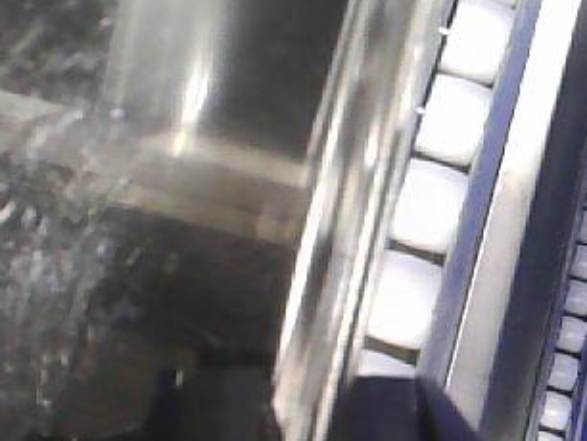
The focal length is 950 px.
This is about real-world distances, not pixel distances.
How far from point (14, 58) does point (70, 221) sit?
1.38 inches

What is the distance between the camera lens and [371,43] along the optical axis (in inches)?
6.13

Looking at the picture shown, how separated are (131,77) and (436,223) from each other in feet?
0.635

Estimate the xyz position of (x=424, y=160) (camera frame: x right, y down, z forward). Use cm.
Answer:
(5.0, -2.3, 36.3)

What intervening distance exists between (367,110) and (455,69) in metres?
0.236

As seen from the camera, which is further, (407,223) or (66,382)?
(407,223)

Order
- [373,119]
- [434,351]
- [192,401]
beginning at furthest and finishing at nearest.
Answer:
[434,351] > [373,119] > [192,401]

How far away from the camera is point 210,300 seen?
17.4 centimetres

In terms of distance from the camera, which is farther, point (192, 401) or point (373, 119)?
point (373, 119)

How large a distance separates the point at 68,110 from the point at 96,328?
4.4cm

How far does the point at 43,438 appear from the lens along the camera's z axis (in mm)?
184

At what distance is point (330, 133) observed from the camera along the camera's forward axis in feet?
0.525

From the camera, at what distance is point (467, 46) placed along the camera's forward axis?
0.382 meters

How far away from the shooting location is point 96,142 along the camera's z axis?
0.610 ft

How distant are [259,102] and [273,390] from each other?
0.231 ft

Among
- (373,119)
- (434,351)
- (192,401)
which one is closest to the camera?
(192,401)

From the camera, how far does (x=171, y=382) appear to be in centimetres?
11.3

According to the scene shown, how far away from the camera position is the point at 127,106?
183 millimetres

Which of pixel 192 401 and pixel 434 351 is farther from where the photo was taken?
pixel 434 351

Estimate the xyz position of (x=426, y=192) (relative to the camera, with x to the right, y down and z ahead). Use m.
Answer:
(0.050, -0.011, 0.358)

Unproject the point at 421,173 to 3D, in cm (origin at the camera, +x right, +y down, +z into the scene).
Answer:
(4.8, -1.8, 36.0)

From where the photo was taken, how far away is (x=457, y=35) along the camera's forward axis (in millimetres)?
383

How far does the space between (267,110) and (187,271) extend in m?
0.035
